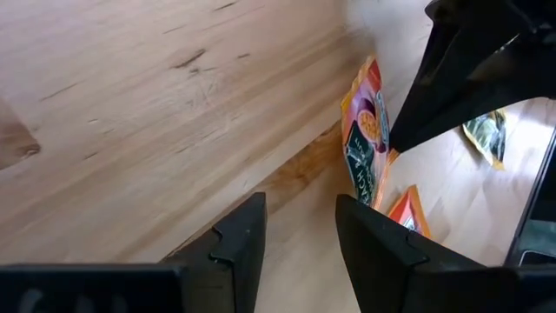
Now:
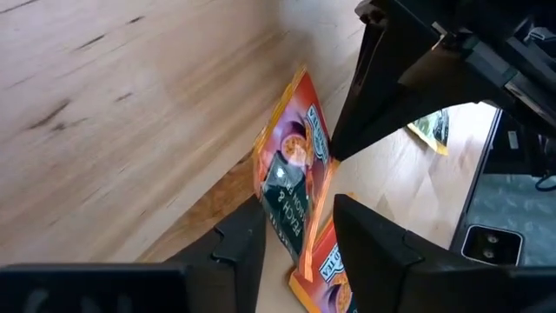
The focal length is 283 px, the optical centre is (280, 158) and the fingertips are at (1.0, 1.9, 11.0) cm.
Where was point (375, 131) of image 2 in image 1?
[442, 123]
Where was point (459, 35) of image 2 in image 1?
[539, 31]
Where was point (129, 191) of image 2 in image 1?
[238, 137]
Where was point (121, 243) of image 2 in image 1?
[227, 182]
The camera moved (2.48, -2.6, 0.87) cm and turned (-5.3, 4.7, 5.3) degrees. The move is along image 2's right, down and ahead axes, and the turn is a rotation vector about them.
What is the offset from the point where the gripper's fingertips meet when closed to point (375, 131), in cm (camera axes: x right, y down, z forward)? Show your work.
Same point in image 1: (442, 123)
Lens distortion: small
Corrected for the turn = (442, 123) rotated by (5.3, -4.7, -5.3) degrees = (410, 85)
Disparity in y = 85 - 131 = -46 px
Pixels from centre = 85 - 158 = -73 px
Depth = (focal length × move down - pixels from centre × move ahead) / disparity = (283 × (-2.6) - (-73) × 0.87) / (-46) = (-735.8 - (-63.51)) / (-46) = -672.29 / (-46) = 14.6 cm
Right of the camera = (x - centre x) × depth / focal length = (375 - 280) × 14.6 / 283 = 4.9 cm
Down from the camera = (y - centre y) × depth / focal length = (131 - 158) × 14.6 / 283 = -1.4 cm
Offset = (right, down, depth) - fingertips = (4.9, -1.4, 14.6) - (1.0, 1.9, 11.0) = (3.9, -3.3, 3.6) cm
Between the fingers? no
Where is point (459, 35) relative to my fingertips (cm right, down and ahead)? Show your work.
Same point in image 1: (539, 31)
Lens distortion: small
Corrected for the turn = (539, 31) rotated by (5.3, -4.7, -5.3) degrees = (497, -14)
Disparity in y = -14 - 35 = -49 px
Pixels from centre = -14 - 158 = -172 px
Depth = (focal length × move down - pixels from centre × move ahead) / disparity = (283 × (-2.6) - (-172) × 0.87) / (-49) = (-735.8 - (-149.64)) / (-49) = -586.16 / (-49) = 12.0 cm
Right of the camera = (x - centre x) × depth / focal length = (459 - 280) × 12.0 / 283 = 7.6 cm
Down from the camera = (y - centre y) × depth / focal length = (35 - 158) × 12.0 / 283 = -5.2 cm
Offset = (right, down, depth) - fingertips = (7.6, -5.2, 12.0) - (1.0, 1.9, 11.0) = (6.6, -7.1, 1.0) cm
Between the fingers? no
